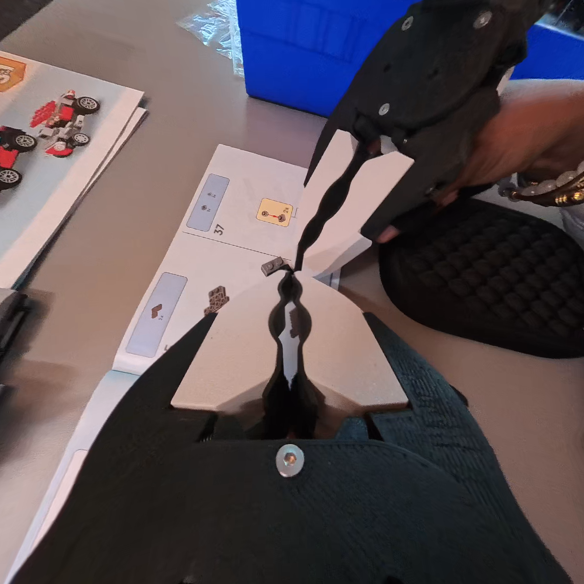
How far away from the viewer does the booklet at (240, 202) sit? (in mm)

199 millimetres

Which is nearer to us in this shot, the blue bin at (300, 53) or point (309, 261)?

point (309, 261)

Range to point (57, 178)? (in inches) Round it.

7 inches

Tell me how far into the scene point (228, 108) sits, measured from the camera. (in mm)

236 millimetres

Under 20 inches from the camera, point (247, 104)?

yes

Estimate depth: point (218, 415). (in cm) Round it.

6 centimetres

